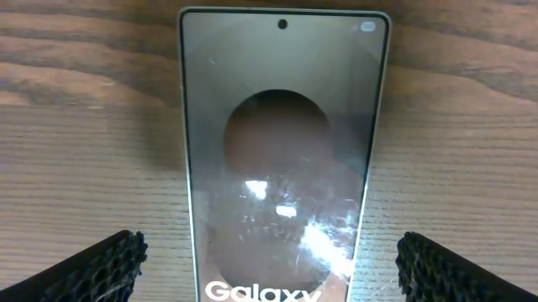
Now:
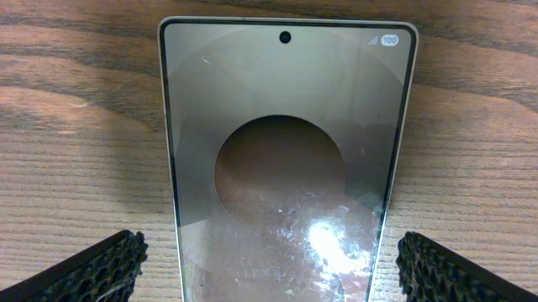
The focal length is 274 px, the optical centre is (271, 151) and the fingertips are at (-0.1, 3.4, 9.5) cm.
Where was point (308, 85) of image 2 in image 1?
[301, 64]
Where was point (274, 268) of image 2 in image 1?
[272, 225]
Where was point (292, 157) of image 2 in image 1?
[288, 126]
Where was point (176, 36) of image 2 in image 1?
[193, 23]
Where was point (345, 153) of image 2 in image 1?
[333, 122]
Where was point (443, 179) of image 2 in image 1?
[418, 148]
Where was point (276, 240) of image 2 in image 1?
[274, 198]
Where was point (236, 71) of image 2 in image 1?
[242, 53]
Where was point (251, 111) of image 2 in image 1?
[254, 86]
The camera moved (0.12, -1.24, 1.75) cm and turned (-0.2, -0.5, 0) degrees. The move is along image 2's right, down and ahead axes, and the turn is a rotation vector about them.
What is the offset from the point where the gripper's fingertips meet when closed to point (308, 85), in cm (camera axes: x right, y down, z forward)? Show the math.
Match in image 1: (301, 64)
Lens distortion: small
Corrected for the turn = (301, 64) rotated by (0.2, 0.5, 0) degrees = (303, 63)
Shift in y = 63 - 85 = -22 px
Pixels from centre = 63 - 151 = -88 px
Depth = (focal length × move down - pixels from centre × move ahead) / shift = (274 × (-1.24) - (-88) × 1.75) / (-22) = (-339.76 - (-154)) / (-22) = -185.76 / (-22) = 8.4 cm
Right of the camera = (x - centre x) × depth / focal length = (308 - 271) × 8.4 / 274 = 1.1 cm
Down from the camera = (y - centre y) × depth / focal length = (85 - 151) × 8.4 / 274 = -2.0 cm
Offset = (right, down, depth) - fingertips = (1.1, -2.0, 8.4) - (-0.1, 3.4, 9.5) = (1.2, -5.4, -1.1) cm
Would closing now pinch that exact spot? no
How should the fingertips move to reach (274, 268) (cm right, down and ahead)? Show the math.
Match in image 1: (272, 225)
Lens distortion: small
Corrected for the turn = (272, 225) rotated by (0.2, 0.5, 0) degrees = (274, 224)
Shift in y = 224 - 268 = -44 px
Pixels from centre = 224 - 151 = 73 px
Depth = (focal length × move down - pixels from centre × move ahead) / shift = (274 × (-1.24) - 73 × 1.75) / (-44) = (-339.76 - 127.75) / (-44) = -467.51 / (-44) = 10.6 cm
Right of the camera = (x - centre x) × depth / focal length = (274 - 271) × 10.6 / 274 = 0.1 cm
Down from the camera = (y - centre y) × depth / focal length = (268 - 151) × 10.6 / 274 = 4.5 cm
Offset = (right, down, depth) - fingertips = (0.1, 4.5, 10.6) - (-0.1, 3.4, 9.5) = (0.2, 1.1, 1.1) cm
Would closing now pinch that exact spot? maybe
